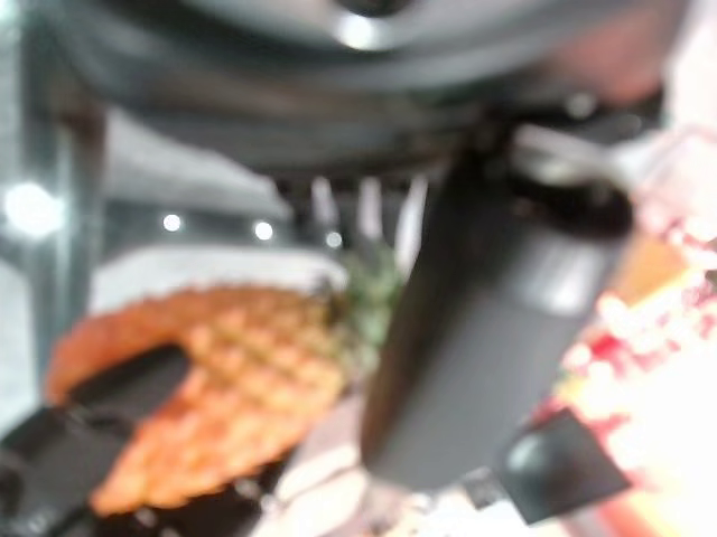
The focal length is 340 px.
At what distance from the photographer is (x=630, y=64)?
0.035 meters

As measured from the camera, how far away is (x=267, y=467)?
6.41 inches

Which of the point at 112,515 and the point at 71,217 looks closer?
the point at 112,515

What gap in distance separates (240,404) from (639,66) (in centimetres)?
14.2

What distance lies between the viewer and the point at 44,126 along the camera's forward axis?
14.6cm

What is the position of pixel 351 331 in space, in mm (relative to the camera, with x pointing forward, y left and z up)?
(153, 10, -22)

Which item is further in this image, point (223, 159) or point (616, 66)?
point (223, 159)

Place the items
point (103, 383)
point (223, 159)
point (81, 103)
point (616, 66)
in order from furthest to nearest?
point (81, 103) > point (103, 383) > point (223, 159) > point (616, 66)

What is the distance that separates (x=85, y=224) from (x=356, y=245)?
0.555 ft

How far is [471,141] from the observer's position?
5.4 centimetres

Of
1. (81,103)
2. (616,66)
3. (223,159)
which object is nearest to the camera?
(616,66)

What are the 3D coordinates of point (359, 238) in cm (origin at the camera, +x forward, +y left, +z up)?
(15.1, 0.7, 1.9)

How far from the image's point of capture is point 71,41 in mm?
41

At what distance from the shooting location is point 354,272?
0.520ft

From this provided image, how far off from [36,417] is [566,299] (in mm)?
133

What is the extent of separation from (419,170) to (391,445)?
5.5cm

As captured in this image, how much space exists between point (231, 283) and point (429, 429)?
12.8 centimetres

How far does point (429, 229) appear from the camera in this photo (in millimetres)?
57

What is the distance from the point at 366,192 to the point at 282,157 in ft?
0.244

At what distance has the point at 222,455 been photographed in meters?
0.129

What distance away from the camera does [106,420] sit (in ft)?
0.340

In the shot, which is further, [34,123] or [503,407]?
[34,123]

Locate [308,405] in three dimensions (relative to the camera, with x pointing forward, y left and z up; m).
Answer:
(0.146, 0.028, -0.053)
